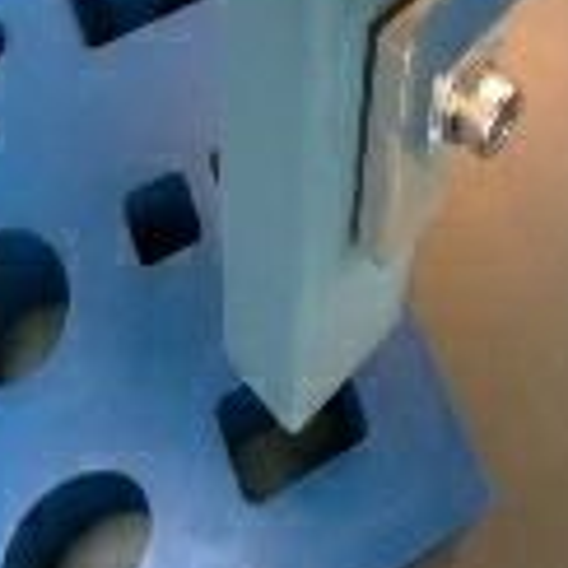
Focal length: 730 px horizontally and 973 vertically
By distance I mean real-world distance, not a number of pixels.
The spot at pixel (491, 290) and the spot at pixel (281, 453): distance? 101 mm.
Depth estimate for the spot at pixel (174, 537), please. 218 mm.
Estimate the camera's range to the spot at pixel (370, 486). 223 mm.
